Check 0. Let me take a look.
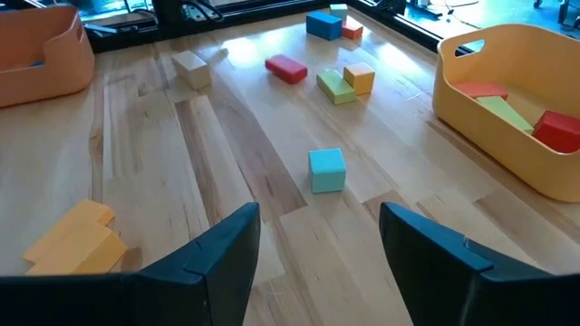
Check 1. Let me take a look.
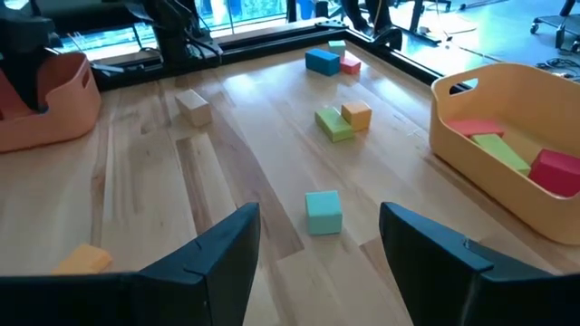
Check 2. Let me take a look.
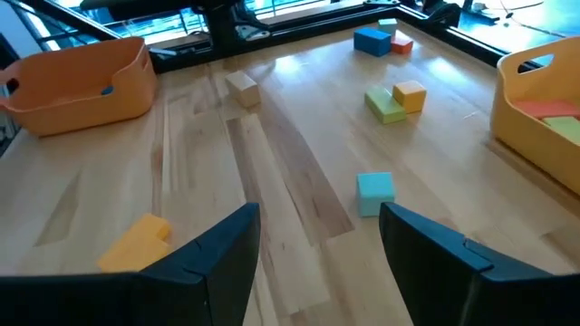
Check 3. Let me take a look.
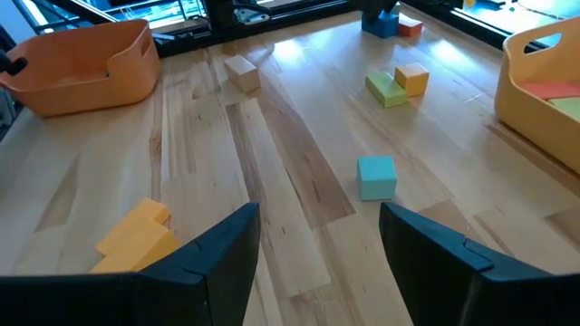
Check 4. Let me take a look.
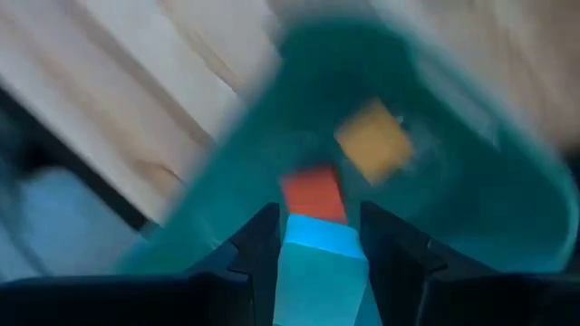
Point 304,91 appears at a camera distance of 18.4 cm.
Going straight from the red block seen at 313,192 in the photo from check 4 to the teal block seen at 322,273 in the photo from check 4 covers 8.7 cm.
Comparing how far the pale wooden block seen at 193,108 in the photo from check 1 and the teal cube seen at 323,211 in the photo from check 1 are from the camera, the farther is the pale wooden block.
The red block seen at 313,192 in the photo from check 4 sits 17.4 cm from the camera.
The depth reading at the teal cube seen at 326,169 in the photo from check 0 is 25.8 cm.
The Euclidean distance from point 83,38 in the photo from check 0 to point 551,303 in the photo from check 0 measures 53.4 cm.
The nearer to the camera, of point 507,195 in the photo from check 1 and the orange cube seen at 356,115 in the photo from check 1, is point 507,195 in the photo from check 1.
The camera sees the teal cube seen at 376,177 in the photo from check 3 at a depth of 25.0 cm.
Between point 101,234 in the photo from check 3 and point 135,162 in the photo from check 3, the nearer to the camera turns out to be point 101,234 in the photo from check 3.
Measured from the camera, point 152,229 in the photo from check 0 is 25.4 cm away.
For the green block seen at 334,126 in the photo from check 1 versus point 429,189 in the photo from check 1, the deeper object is the green block seen at 334,126 in the photo from check 1.
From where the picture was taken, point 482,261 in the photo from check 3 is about 6.3 cm away.
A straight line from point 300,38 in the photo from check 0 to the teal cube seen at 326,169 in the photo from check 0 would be 34.8 cm long.
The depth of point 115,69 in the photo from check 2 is 50.2 cm.
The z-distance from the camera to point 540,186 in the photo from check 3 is 25.9 cm.
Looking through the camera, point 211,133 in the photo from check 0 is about 34.2 cm away.
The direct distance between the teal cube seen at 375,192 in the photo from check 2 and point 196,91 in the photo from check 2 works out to 35.8 cm.
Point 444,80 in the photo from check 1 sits 33.4 cm from the camera.
